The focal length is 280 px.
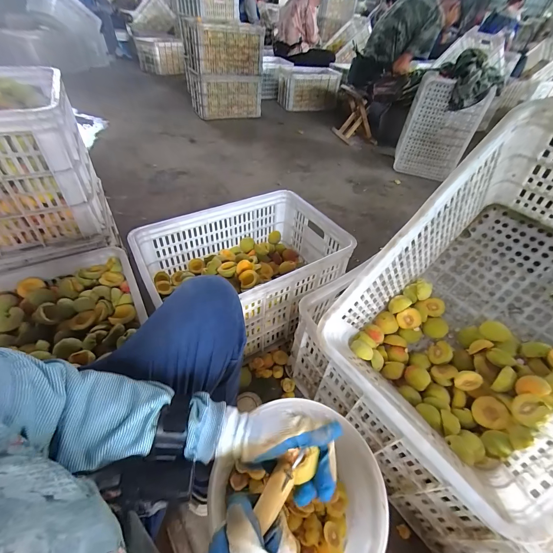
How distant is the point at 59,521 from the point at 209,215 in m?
0.73

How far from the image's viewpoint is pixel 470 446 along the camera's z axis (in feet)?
1.56

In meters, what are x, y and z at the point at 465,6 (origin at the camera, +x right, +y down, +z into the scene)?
(1.140, -1.630, 1.702)

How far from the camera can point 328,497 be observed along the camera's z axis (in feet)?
0.97

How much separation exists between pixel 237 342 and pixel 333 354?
158mm

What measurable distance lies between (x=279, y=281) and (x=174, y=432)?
1.260ft

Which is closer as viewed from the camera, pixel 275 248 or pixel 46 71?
pixel 46 71

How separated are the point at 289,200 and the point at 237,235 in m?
0.21

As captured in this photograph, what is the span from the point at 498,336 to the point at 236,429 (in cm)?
55.9

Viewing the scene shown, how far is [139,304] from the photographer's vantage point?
58.5 cm

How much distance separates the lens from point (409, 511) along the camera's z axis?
0.59 m

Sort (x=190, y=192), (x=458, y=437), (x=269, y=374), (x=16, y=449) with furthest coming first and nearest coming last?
(x=190, y=192), (x=269, y=374), (x=458, y=437), (x=16, y=449)

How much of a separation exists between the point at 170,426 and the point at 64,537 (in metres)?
0.12

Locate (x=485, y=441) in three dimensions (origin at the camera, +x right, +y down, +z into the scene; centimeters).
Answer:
(37.7, 29.8, 50.8)

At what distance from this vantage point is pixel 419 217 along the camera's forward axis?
46.5cm

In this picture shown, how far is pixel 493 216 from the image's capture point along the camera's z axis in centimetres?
67.2

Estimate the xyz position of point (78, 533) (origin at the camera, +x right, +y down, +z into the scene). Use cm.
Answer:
(-14.0, 18.2, 20.0)

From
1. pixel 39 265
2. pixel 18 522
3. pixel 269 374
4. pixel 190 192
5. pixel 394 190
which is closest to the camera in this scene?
pixel 18 522

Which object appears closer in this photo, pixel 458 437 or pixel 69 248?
pixel 458 437

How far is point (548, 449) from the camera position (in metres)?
0.41

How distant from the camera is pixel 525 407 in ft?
1.55

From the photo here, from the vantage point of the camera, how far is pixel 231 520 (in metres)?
0.26
